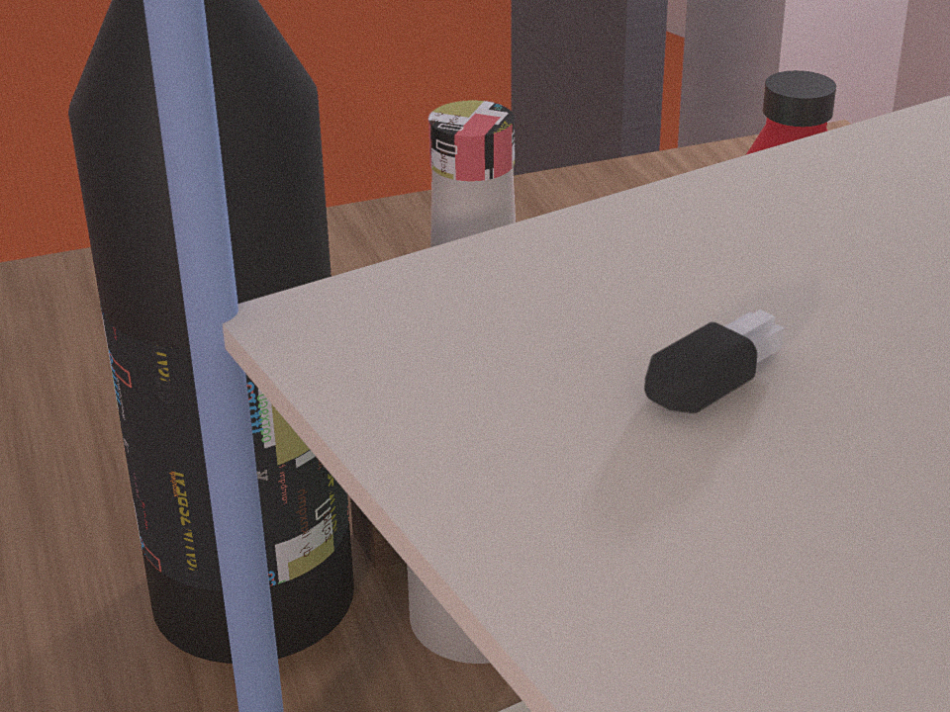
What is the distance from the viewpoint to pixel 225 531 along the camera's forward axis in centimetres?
48.9

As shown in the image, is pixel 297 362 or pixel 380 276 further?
pixel 380 276

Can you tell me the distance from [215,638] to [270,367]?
245mm

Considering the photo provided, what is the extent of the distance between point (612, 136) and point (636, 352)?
5.054ft

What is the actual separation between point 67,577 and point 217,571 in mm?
109

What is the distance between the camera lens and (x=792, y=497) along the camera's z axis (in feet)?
1.235

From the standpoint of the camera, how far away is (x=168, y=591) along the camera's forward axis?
637 mm

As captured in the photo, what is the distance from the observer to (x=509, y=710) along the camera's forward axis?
0.610m

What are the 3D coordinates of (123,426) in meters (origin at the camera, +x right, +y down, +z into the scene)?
(-0.137, 0.028, 0.609)

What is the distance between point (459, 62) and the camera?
348.1 cm

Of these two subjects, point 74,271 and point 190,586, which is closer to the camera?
point 190,586

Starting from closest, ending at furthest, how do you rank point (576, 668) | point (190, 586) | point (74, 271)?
point (576, 668), point (190, 586), point (74, 271)

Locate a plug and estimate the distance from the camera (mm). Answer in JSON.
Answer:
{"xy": [711, 362], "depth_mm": 403}

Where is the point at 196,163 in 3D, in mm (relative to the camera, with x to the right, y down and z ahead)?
(-75, -52, 419)

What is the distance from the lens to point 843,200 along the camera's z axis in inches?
19.91

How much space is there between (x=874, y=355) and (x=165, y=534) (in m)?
0.308

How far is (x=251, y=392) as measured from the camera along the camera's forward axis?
575 millimetres

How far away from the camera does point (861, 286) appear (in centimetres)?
46.0
